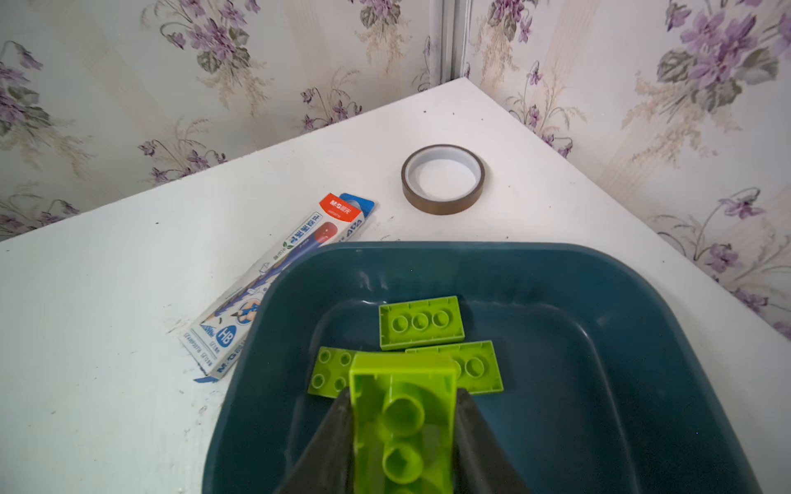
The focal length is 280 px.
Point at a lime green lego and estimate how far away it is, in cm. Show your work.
Pixel: (418, 323)
Edges: (379, 328), (461, 318)
Apparent span = sqrt((461 - 379)**2 + (328 - 318)**2) = 83 px
Physical span ~ 6.4 cm
Distance from the camera = focal length * physical span / apparent span = 280 * 6.4 / 83 = 21.6 cm
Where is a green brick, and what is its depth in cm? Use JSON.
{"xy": [473, 355], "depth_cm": 19.8}
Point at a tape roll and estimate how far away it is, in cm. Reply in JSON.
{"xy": [429, 204], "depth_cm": 28.8}
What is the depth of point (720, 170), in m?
0.222
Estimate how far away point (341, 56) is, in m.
0.411
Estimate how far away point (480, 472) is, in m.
0.059
